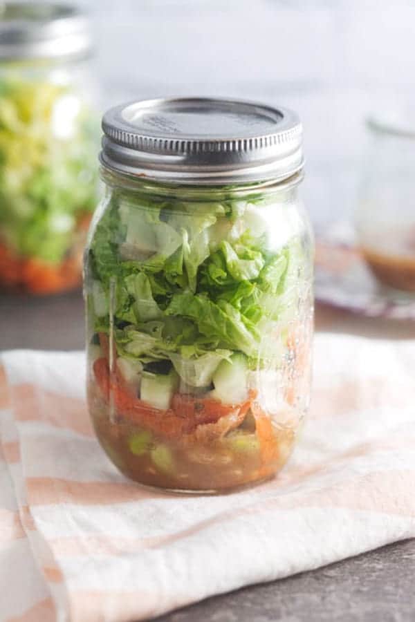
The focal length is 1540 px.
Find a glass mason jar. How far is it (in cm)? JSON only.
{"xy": [200, 292], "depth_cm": 52.7}
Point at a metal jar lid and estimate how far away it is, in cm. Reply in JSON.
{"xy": [203, 141], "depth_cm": 51.9}
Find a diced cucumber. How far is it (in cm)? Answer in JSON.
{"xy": [231, 380], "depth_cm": 54.0}
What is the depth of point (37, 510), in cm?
54.0
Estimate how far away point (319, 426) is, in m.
0.619
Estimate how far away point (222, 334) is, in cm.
53.1
